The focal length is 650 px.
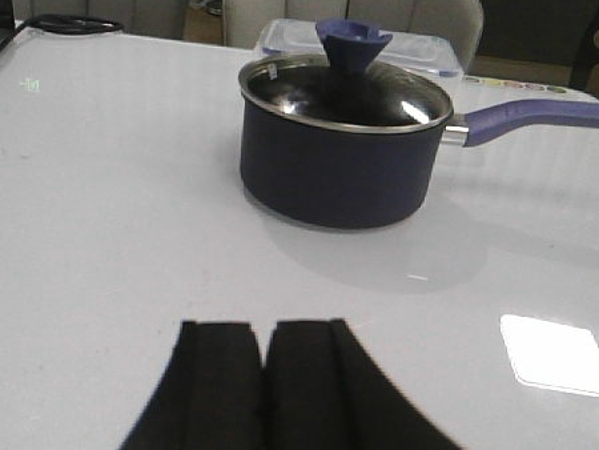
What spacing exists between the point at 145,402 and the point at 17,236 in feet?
0.586

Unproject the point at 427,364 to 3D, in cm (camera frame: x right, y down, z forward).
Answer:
(7.5, 8.1, 39.8)

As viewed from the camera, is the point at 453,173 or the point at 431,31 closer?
the point at 453,173

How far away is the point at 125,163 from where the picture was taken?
56.1 centimetres

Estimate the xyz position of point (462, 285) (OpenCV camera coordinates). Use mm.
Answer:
(113, 42, 471)

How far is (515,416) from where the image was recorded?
1.225ft

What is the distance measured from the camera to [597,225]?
57.6cm

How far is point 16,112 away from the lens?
0.618 meters

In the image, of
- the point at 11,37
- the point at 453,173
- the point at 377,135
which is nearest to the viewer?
the point at 377,135

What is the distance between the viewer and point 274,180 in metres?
0.503

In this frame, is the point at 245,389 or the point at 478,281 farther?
the point at 478,281

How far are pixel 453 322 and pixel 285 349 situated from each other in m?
0.345

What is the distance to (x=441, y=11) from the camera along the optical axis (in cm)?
121.9

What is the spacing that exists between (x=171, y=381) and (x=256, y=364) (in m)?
0.014

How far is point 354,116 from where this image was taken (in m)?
0.481

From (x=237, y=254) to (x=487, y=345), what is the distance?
0.174 meters

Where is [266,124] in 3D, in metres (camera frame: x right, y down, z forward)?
(-0.024, -0.075, 0.483)

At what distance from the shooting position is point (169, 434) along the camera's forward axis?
85 millimetres

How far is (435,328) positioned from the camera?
0.427 meters

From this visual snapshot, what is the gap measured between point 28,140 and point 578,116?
18.03 inches

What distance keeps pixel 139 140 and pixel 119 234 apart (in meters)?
0.164

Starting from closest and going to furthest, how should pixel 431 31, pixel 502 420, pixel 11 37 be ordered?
pixel 502 420 < pixel 11 37 < pixel 431 31

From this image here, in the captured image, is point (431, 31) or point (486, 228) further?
point (431, 31)
